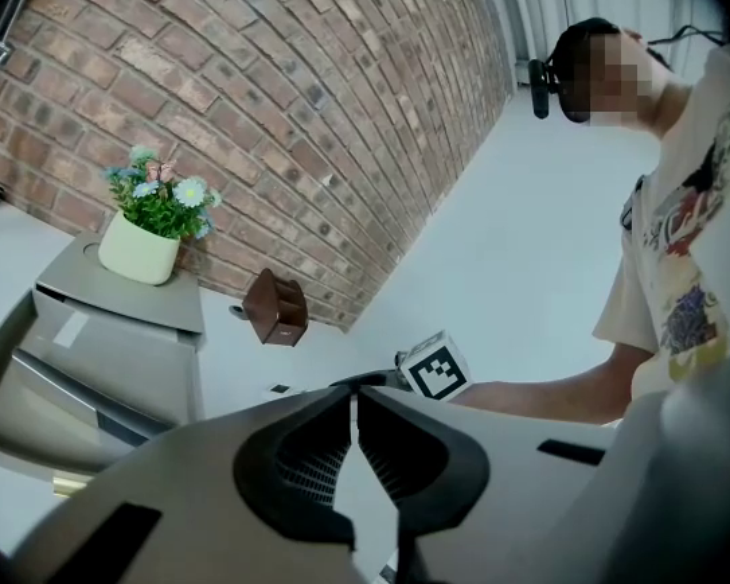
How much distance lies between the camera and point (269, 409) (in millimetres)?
69

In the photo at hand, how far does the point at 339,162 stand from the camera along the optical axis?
1.592 ft

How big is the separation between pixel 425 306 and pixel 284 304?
0.580m

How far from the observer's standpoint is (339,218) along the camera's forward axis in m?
0.589

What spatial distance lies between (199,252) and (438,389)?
1.705ft

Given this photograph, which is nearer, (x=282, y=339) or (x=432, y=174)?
(x=282, y=339)

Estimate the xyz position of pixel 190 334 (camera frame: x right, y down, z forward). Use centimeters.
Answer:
(-26.5, 6.6, 24.7)

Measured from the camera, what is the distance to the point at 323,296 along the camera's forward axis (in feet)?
2.365

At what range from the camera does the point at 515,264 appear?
703 millimetres

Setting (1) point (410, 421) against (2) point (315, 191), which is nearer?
(1) point (410, 421)

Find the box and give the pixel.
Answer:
[8, 392]

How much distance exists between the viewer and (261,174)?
380 millimetres

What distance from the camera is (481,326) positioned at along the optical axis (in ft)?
2.328

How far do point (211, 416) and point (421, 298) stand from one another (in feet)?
2.604

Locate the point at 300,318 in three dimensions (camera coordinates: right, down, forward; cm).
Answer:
(-16.3, 6.7, 49.7)

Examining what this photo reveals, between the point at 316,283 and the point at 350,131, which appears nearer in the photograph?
the point at 350,131

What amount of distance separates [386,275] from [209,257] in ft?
2.291

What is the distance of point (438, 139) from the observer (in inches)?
26.40
